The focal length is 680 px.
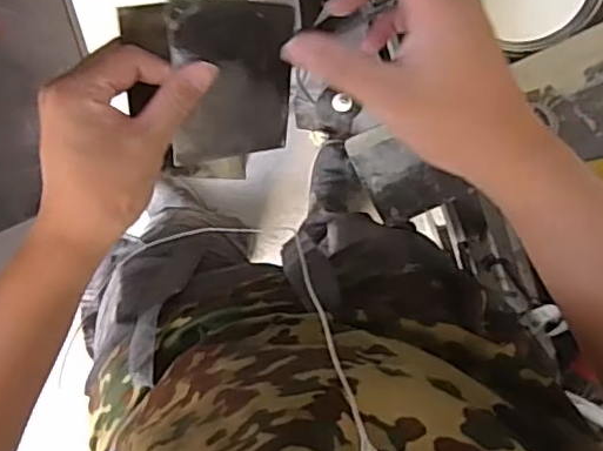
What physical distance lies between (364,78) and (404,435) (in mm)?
177

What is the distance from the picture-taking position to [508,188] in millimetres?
346

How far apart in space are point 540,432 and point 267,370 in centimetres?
17.3

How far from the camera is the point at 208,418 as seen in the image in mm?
361

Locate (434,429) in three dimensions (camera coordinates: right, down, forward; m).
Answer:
(0.063, 0.099, 0.361)

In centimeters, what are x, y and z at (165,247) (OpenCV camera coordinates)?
(-14.8, 2.2, 71.9)

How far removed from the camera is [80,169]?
1.169 feet

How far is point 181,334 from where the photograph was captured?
0.515 meters

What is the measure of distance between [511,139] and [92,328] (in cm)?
54.8

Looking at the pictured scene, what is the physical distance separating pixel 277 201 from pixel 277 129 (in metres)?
0.911

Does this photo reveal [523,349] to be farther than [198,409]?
Yes

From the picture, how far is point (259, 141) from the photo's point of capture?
43.4cm

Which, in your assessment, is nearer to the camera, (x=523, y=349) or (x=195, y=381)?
(x=195, y=381)

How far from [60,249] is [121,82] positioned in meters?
0.097

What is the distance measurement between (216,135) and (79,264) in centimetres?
11.5

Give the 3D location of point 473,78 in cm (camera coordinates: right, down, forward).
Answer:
(8.2, -7.3, 33.5)

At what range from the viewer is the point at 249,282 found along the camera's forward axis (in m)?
0.558

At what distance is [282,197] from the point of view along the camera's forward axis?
1.337 meters

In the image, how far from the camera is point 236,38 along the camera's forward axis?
1.204ft

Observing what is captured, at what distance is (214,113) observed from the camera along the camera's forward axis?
1.315 ft
